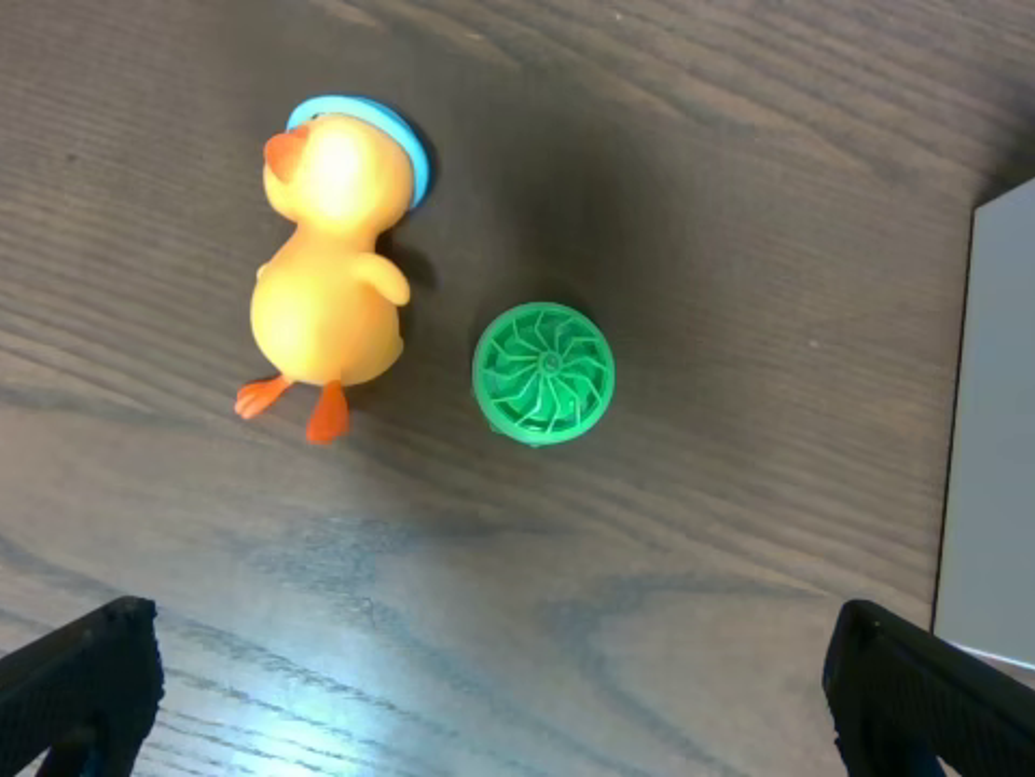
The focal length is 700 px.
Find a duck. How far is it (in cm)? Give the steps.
Pixel: (346, 169)
Edge pixels: (315, 443), (353, 98)
Size in the image = sqrt((353 - 315)**2 + (443 - 98)**2) = 347 px
Physical size ~ 12.0 cm
Distance = focal length * physical size / size in the image = 700 * 12.0 / 347 = 24.2 cm
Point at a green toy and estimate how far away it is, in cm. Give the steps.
Pixel: (544, 357)
Edge pixels: (543, 303), (543, 445)
Size in the image = 445 - 303 = 142 px
Physical size ~ 5.2 cm
Distance = focal length * physical size / size in the image = 700 * 5.2 / 142 = 25.6 cm
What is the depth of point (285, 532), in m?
0.260
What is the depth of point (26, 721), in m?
0.071
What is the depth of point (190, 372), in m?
0.266
